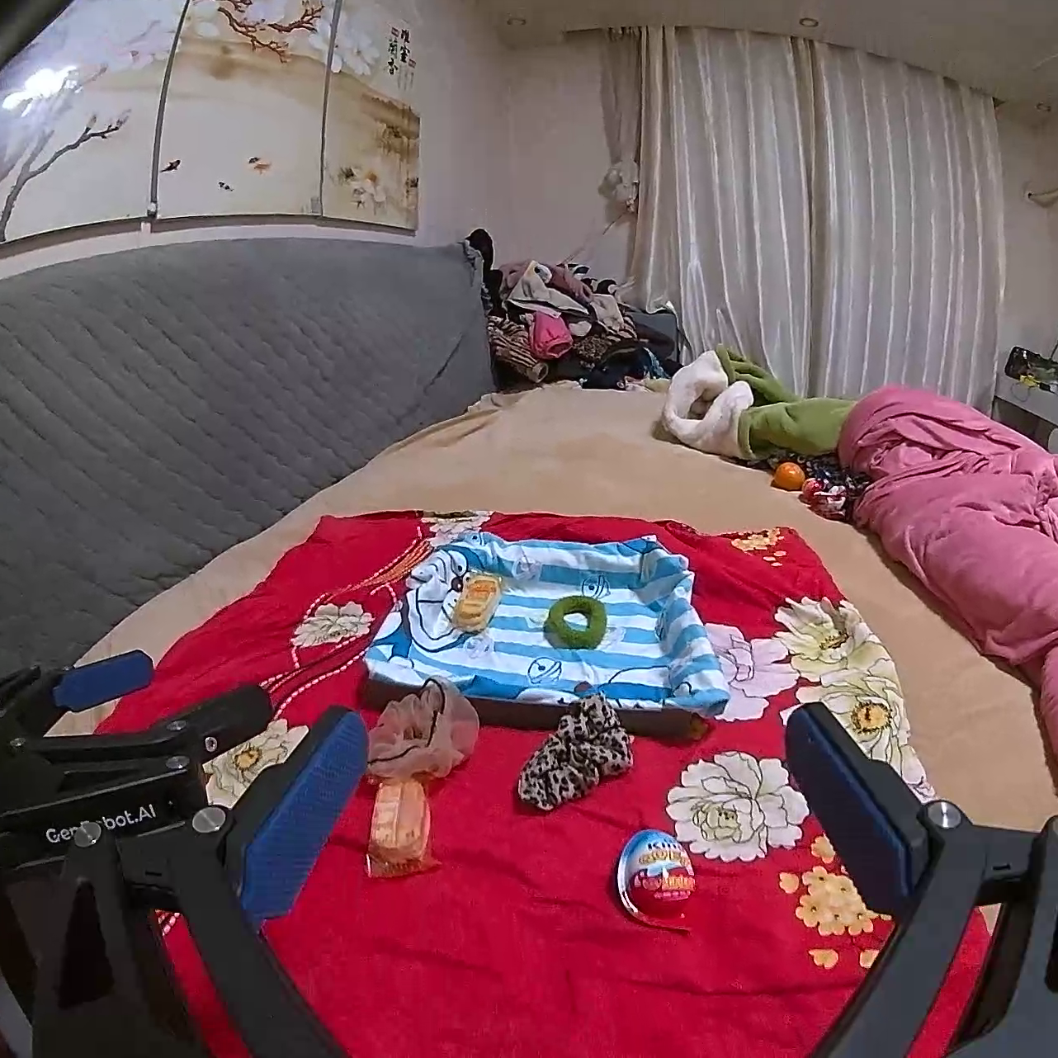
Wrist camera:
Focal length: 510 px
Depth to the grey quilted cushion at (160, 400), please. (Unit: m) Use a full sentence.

The grey quilted cushion at (160, 400) is at a depth of 0.603 meters.

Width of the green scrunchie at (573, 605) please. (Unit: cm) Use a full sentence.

To fit around the green scrunchie at (573, 605), the fingers should spread 6.3 centimeters.

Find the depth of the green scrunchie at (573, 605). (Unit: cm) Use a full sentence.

The distance from the camera to the green scrunchie at (573, 605) is 58.3 centimeters.

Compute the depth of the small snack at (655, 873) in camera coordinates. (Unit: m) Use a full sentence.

The small snack at (655, 873) appears at a camera distance of 0.271 meters.

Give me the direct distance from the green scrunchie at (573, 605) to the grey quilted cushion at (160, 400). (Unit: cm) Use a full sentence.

The direct distance between the green scrunchie at (573, 605) and the grey quilted cushion at (160, 400) works out to 76.8 centimeters.

